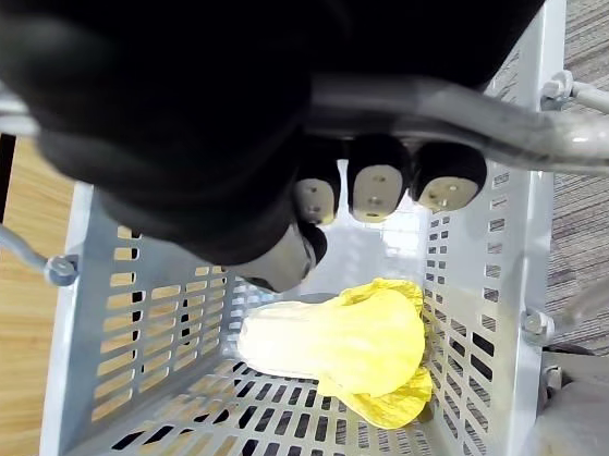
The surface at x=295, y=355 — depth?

Roughly 30.6 centimeters.

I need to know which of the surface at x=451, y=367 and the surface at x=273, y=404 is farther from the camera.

The surface at x=273, y=404.

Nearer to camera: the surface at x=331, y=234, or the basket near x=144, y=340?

The basket near x=144, y=340.

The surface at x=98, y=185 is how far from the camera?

Roughly 5.8 centimeters.

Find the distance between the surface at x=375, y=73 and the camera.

Roughly 6.8 centimeters.

